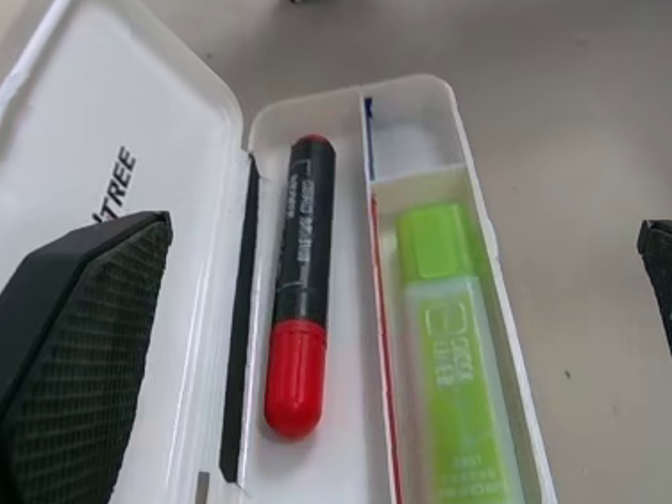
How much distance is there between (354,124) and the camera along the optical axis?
283 mm

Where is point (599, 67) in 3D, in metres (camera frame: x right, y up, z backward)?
(0.106, 0.074, -0.274)

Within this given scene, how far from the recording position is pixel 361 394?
0.209 m

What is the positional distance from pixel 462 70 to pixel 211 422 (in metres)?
0.177

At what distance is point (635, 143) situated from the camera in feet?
0.792

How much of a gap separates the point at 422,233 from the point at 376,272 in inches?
0.79

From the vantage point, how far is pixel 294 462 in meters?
0.200

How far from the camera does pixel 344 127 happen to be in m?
0.284

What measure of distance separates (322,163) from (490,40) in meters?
0.106

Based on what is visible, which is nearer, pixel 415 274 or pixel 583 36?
pixel 415 274

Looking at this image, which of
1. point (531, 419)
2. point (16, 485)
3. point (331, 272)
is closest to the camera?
point (16, 485)

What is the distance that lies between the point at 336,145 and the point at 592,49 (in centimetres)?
11.5

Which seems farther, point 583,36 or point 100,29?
point 583,36

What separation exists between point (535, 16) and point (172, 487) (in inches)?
9.76

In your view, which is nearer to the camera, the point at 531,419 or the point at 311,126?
the point at 531,419

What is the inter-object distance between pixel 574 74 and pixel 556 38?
0.093 feet

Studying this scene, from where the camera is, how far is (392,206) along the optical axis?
241 mm

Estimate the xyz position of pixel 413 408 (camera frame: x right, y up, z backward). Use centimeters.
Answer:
(2.2, -4.3, -19.7)

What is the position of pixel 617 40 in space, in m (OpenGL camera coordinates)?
(0.119, 0.089, -0.285)

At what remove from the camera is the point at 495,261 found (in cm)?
20.2

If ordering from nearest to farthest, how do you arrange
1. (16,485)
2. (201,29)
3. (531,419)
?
(16,485) < (531,419) < (201,29)

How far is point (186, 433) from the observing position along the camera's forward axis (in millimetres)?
189

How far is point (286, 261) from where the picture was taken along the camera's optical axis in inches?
9.03
